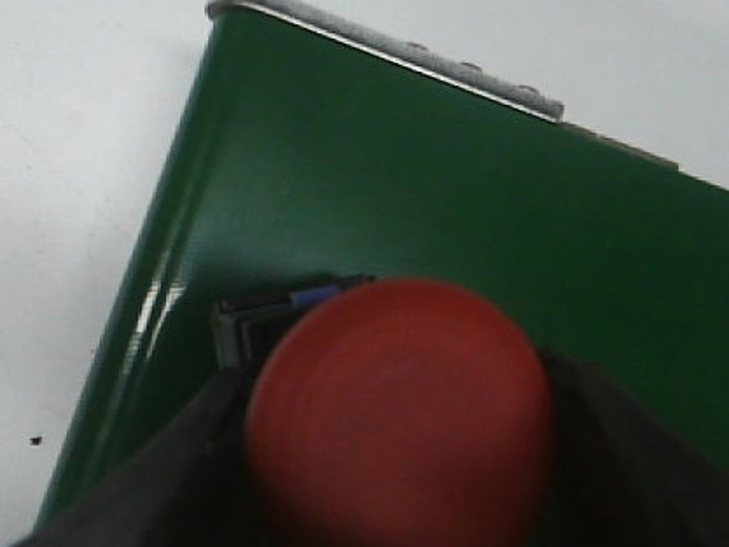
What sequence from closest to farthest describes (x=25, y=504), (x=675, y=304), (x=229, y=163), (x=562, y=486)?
(x=562, y=486), (x=229, y=163), (x=675, y=304), (x=25, y=504)

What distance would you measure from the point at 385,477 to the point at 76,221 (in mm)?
158

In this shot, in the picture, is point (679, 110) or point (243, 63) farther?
point (679, 110)

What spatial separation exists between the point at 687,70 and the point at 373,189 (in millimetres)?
151

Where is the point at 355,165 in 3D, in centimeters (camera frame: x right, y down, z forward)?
(-0.2, -2.3, 18.2)

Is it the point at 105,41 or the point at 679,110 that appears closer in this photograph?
the point at 105,41

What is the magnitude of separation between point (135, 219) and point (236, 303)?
9.4 centimetres

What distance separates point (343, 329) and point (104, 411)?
80mm

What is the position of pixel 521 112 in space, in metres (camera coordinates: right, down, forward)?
(0.036, -0.036, 0.191)

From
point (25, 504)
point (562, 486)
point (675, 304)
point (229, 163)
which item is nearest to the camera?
point (562, 486)

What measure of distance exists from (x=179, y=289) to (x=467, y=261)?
0.06 meters

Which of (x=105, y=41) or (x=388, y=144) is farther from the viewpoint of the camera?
(x=105, y=41)

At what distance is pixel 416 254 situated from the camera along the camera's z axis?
0.18 m

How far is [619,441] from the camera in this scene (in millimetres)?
96

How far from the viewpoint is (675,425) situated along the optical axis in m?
0.20

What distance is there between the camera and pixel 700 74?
0.28m

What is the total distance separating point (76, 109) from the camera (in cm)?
23.7

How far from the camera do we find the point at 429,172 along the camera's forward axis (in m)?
0.19

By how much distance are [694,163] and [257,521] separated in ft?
0.70

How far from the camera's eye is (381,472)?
10.5 centimetres

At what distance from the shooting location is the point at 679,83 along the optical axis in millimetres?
278

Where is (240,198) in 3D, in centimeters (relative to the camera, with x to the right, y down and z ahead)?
(-2.6, -1.6, 17.7)

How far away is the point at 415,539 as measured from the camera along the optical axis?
0.346ft
